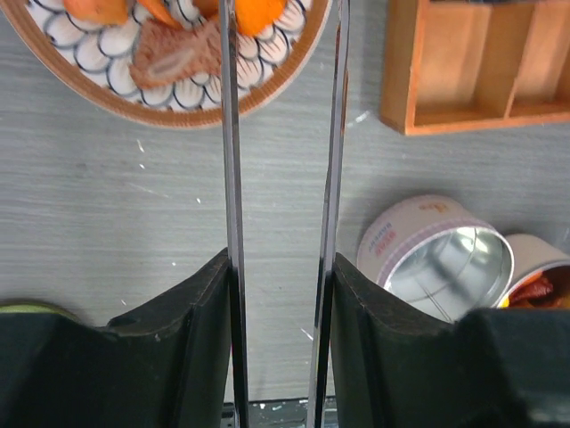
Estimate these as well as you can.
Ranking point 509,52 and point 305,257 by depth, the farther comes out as point 305,257.
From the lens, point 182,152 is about 29.6 centimeters away.
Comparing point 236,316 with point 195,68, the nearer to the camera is point 236,316.
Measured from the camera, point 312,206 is 34.0 centimeters away.
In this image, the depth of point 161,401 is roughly 6.3 centimeters.
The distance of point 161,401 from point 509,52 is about 32.6 centimeters.
